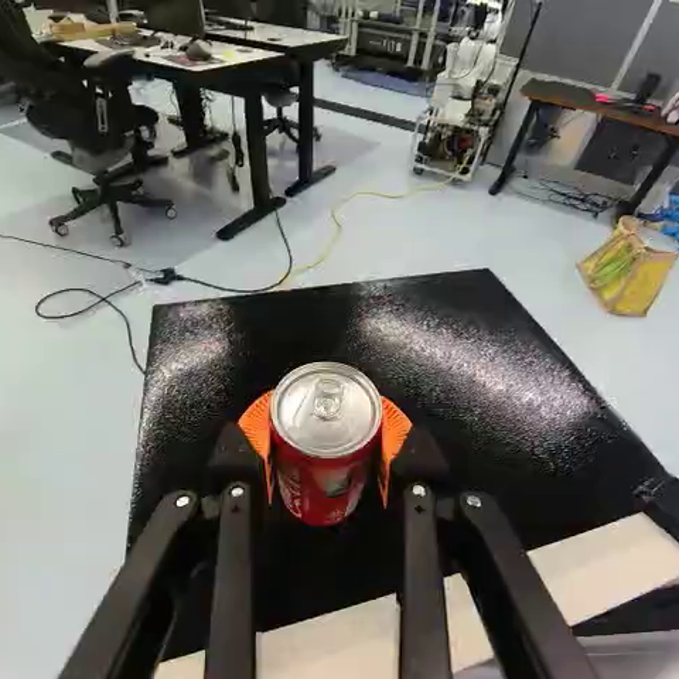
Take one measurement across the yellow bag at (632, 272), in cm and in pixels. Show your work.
Real span ≈ 38.3 cm
Edge pixels: (603, 245), (657, 295)
Span in pixels = √((657 - 603)² + (295 - 245)²) = 74 px
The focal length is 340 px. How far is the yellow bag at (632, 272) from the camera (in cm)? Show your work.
Depth = focal length · real span / span in pixels = 340 · 38.3 / 74 = 176.0 cm
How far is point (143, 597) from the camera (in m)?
0.091
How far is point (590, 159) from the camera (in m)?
2.553
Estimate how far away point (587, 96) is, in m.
2.177
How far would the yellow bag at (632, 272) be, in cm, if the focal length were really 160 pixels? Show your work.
Depth = focal length · real span / span in pixels = 160 · 38.3 / 74 = 82.8 cm
